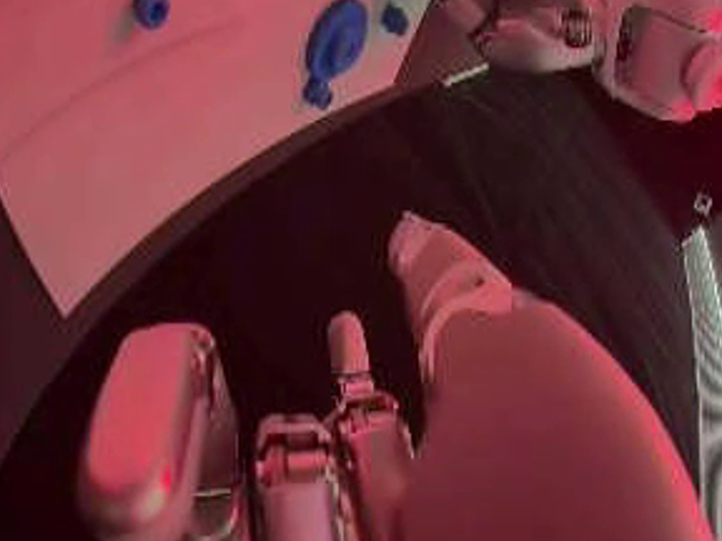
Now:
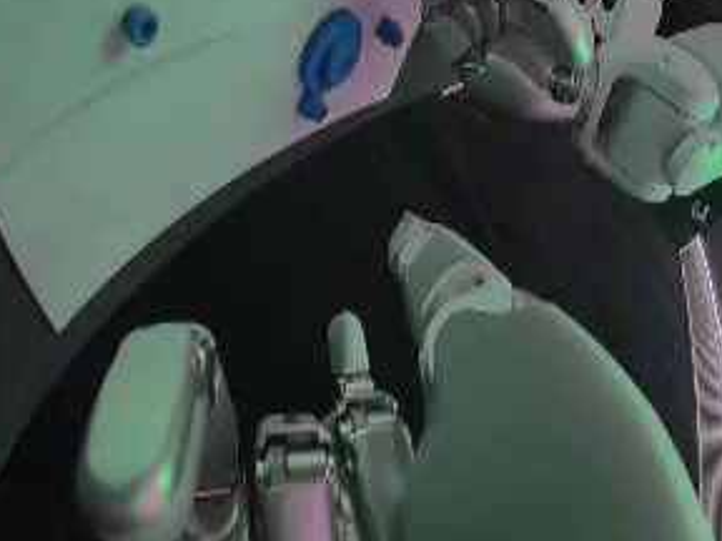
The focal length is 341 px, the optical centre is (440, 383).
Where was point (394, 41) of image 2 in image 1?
[400, 28]
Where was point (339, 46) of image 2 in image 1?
[345, 32]
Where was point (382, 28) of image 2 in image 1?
[387, 16]
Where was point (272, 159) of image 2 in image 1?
[277, 146]
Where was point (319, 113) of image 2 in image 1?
[325, 101]
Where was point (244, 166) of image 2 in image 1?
[250, 152]
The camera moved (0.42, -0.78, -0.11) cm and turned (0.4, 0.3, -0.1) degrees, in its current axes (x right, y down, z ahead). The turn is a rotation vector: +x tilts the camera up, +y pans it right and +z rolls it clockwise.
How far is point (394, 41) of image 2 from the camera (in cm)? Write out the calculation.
In image 1: (400, 28)
Lens distortion: too large to triangulate
Depth: about 24.8 cm
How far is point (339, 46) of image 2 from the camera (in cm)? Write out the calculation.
In image 1: (345, 32)
Lens distortion: too large to triangulate
Depth: about 20.2 cm
